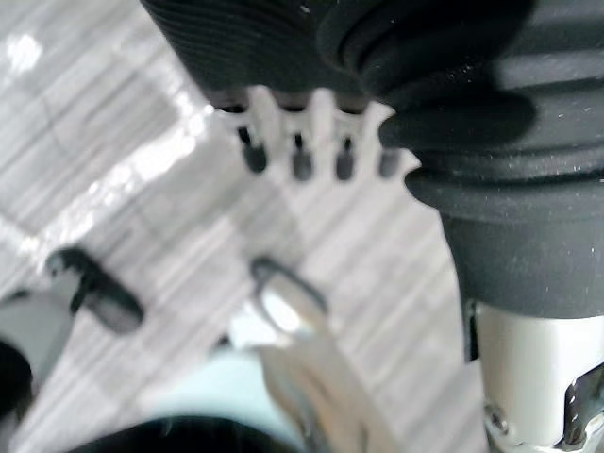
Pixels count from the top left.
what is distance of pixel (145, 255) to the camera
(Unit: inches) Looks like 21.0 inches.
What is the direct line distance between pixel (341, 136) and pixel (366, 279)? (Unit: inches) Best guess: 18.8 inches.
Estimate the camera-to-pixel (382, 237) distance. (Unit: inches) It's roughly 23.3 inches from the lens.
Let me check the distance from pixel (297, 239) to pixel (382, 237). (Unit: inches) Close to 7.0 inches.
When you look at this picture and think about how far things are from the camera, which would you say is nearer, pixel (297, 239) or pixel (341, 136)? Pixel (341, 136).
